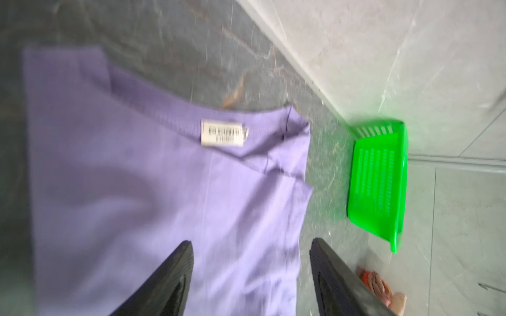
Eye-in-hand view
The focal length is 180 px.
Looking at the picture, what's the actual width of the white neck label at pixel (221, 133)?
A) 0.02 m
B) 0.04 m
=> A
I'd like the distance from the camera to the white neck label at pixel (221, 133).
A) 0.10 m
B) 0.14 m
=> B
